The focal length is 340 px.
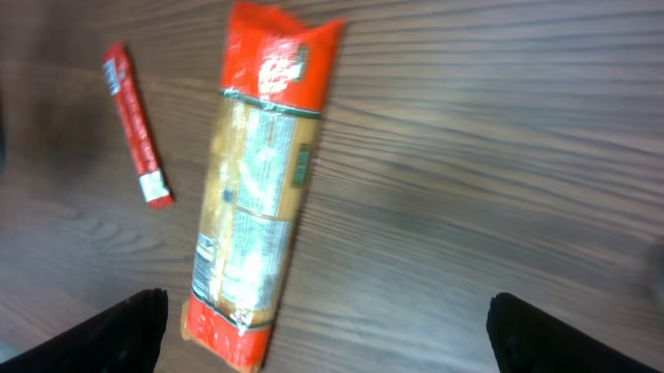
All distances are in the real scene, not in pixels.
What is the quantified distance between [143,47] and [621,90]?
364 millimetres

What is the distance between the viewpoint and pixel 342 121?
246 millimetres

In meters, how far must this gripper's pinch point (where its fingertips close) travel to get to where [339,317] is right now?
0.19

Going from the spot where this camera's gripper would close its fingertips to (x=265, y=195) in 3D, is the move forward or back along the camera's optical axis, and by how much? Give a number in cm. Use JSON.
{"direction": "forward", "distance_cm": 15.1}

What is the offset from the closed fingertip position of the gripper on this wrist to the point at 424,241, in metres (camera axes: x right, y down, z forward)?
(0.067, 0.005, 0.141)

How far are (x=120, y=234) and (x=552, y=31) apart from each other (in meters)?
0.42

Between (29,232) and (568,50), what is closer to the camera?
(568,50)

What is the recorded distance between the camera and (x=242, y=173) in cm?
24.6

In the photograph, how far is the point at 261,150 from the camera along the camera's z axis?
23.7 cm

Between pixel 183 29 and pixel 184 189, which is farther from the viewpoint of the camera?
pixel 184 189

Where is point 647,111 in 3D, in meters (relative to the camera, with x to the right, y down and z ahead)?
(0.170, -0.039, 0.178)

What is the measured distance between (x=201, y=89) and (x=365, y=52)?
0.15 meters

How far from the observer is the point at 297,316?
291 millimetres

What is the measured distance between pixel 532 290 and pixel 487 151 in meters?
0.09

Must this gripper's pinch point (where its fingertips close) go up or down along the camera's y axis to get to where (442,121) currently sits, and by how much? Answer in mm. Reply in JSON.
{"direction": "up", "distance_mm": 76}

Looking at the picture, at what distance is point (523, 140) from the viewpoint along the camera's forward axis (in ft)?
0.67

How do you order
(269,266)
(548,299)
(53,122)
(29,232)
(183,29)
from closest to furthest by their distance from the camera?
(548,299), (269,266), (183,29), (53,122), (29,232)

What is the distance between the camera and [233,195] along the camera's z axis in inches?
9.95

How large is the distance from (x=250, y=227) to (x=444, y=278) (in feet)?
0.48

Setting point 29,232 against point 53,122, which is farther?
point 29,232

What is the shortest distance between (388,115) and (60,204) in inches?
16.24

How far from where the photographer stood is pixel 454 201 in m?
0.22

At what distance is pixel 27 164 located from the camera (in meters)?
0.42

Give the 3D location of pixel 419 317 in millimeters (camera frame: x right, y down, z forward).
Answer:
(66, 97, 247)

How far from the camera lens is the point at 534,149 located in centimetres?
20.1

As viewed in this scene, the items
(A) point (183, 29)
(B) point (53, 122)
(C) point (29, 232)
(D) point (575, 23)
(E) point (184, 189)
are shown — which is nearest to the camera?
(D) point (575, 23)

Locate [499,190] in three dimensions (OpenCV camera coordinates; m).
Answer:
(0.108, 0.003, 0.213)
